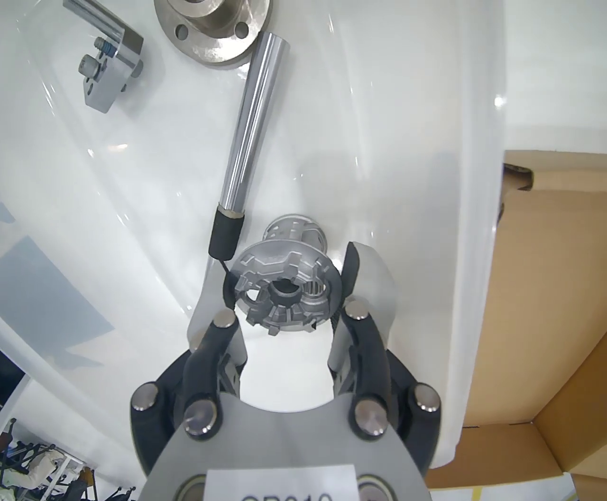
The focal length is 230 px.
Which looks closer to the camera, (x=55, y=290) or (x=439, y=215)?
(x=439, y=215)

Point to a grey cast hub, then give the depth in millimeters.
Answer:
(284, 289), 114 millimeters

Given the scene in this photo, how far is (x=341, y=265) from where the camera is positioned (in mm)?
172

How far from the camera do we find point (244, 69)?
0.391 ft

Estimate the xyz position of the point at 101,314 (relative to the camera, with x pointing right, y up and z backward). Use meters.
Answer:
(-0.195, -0.067, -0.223)

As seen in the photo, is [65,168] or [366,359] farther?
[65,168]

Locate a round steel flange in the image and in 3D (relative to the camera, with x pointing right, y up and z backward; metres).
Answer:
(213, 28), at (-0.039, 0.107, -0.103)

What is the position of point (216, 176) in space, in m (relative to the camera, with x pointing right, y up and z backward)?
(-0.052, 0.047, -0.149)

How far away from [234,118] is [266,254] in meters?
0.088

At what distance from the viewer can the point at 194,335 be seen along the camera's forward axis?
0.084 metres

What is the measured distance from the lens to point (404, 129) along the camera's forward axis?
125mm

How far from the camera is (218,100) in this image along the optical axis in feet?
0.419

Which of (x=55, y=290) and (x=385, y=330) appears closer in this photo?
(x=385, y=330)

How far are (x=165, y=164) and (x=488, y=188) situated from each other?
21.1 centimetres

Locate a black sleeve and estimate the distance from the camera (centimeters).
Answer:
(226, 235), 15.3 centimeters

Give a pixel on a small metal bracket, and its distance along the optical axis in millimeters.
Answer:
[107,71], 106 millimeters

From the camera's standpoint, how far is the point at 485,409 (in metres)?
0.249

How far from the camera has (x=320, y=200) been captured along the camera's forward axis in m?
0.150

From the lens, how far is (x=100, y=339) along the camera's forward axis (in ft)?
0.797

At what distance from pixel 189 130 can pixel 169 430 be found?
0.485 ft

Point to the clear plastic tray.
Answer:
[426, 143]

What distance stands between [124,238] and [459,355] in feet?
1.038
